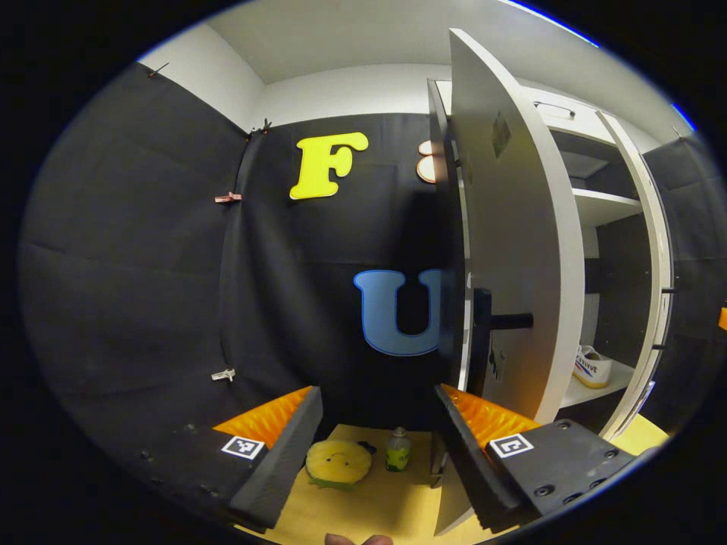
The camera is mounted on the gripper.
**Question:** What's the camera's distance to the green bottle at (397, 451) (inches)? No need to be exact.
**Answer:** About 18 inches from the camera.

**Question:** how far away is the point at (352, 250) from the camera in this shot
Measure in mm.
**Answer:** About 799 millimetres.

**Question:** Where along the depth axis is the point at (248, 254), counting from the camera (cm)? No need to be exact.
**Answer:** 82 centimetres from the camera.

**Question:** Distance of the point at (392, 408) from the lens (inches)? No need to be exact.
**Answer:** It's about 30 inches away.

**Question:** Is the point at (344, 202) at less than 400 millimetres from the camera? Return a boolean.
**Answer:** False

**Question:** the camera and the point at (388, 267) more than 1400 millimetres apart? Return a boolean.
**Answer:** False

